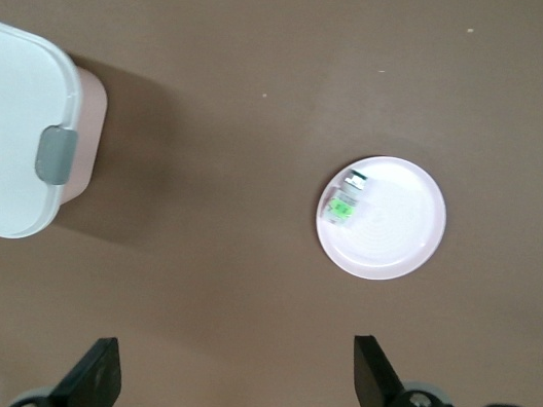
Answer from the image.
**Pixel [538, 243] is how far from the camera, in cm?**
60 centimeters

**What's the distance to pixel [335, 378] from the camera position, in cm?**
66 centimeters

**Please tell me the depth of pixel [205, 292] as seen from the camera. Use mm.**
635 millimeters

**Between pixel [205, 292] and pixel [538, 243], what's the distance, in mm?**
513 millimeters

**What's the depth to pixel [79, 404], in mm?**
116 millimeters

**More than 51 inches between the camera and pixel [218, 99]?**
no

